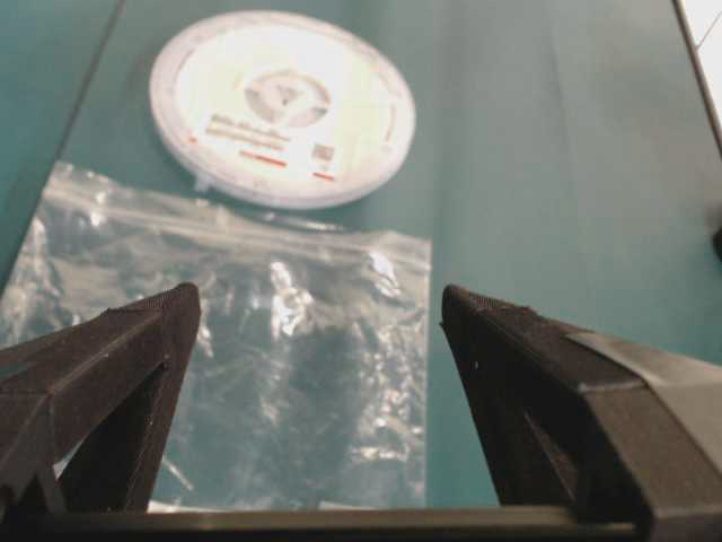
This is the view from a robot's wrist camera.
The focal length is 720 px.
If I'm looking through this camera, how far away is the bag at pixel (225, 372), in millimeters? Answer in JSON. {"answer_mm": 364}
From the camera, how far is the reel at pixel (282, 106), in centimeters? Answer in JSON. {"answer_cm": 47.4}
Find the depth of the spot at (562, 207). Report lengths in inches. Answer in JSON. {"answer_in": 19.0}
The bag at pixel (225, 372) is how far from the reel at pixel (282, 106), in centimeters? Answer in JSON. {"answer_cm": 19.4}
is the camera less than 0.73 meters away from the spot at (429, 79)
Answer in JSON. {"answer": true}
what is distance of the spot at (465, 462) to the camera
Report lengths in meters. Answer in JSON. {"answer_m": 0.363}
